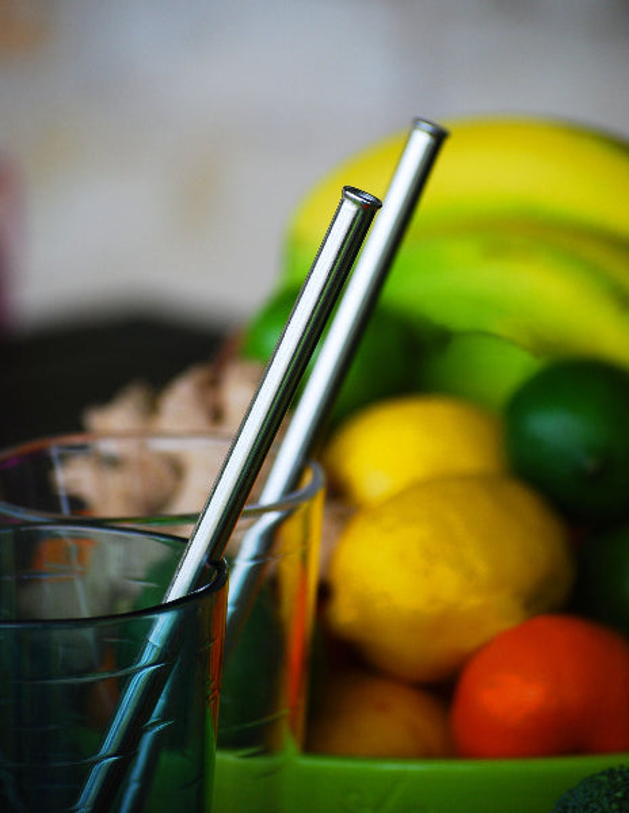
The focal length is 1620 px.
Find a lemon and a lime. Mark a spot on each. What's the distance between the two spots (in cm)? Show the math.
Lemon: at (445, 572), depth ≈ 45.7 cm
Lime: at (368, 362), depth ≈ 56.4 cm
Difference in the image plane ≈ 6.5 cm
Depth difference = 56.4 - 45.7 = 10.7 cm
Total distance = √(difference in the image plane² + depth difference²) = √(6.5² + 10.7²) = 12.5 cm
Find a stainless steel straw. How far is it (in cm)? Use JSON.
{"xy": [335, 362], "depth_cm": 39.9}
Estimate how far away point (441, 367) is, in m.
0.604
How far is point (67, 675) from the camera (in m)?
0.327
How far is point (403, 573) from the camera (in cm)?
46.0
